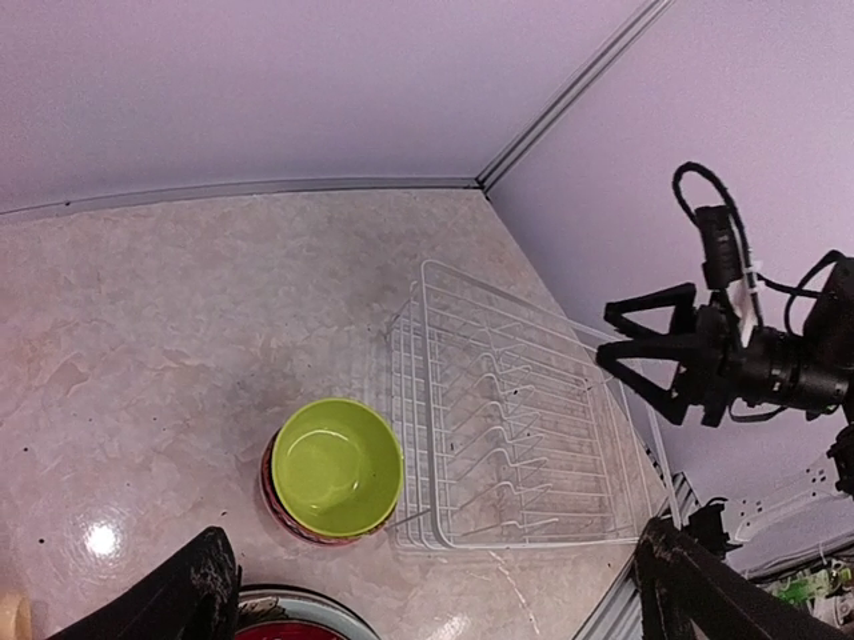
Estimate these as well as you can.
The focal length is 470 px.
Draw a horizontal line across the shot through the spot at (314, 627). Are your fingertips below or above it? above
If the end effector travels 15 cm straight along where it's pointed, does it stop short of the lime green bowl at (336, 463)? yes
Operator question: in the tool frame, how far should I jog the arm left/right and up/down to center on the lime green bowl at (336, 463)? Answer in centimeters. 8.0 to the left, then 19.9 down
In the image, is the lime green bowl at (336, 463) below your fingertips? no
